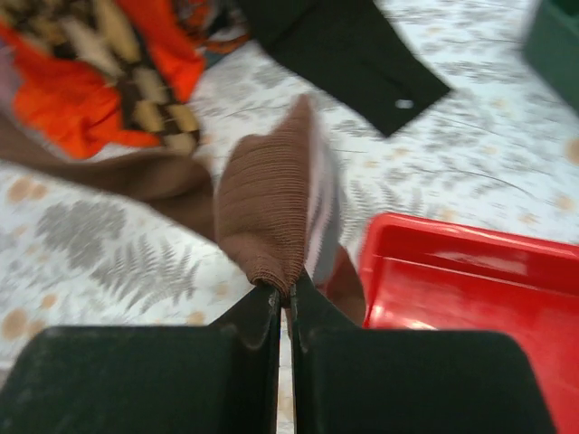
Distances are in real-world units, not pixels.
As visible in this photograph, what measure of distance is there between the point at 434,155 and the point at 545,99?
0.147m

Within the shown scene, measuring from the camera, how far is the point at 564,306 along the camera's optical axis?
331mm

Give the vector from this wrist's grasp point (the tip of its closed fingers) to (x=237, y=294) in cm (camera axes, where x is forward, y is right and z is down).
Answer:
(26.3, -5.9, 6.6)

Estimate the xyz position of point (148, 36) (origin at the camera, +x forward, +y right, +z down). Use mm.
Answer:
(543, -218, -285)

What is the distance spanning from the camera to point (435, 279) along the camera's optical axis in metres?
0.364

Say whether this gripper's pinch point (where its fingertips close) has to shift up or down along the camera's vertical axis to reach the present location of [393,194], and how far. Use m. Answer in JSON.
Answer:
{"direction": "up", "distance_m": 0.050}

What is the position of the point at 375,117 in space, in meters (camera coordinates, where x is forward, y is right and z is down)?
(0.458, 0.111, -0.134)

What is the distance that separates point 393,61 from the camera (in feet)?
1.574

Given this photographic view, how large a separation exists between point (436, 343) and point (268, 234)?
0.091 metres

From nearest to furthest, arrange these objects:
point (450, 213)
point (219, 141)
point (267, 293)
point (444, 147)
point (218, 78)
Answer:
1. point (267, 293)
2. point (450, 213)
3. point (444, 147)
4. point (219, 141)
5. point (218, 78)

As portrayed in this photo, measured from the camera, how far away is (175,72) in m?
0.561

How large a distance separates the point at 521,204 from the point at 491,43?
9.17 inches

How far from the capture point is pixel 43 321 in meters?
0.459

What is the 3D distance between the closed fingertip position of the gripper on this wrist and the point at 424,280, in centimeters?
26.2

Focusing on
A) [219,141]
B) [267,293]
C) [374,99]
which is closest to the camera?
[267,293]

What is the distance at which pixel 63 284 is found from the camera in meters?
0.474

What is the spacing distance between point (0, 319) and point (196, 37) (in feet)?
1.642

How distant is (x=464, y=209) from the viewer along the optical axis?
0.389 meters

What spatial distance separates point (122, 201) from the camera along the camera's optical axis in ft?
1.662

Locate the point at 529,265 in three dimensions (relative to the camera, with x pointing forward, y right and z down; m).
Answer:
(0.307, 0.210, 0.039)

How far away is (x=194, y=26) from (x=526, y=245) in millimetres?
532

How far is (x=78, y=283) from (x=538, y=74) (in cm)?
63.9

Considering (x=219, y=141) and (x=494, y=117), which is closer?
(x=494, y=117)

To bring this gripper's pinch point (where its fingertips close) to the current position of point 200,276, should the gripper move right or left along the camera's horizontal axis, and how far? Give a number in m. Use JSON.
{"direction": "left", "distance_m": 0.107}

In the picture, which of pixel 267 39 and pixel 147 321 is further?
pixel 267 39

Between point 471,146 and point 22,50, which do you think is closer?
point 471,146

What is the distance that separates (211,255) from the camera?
440 mm
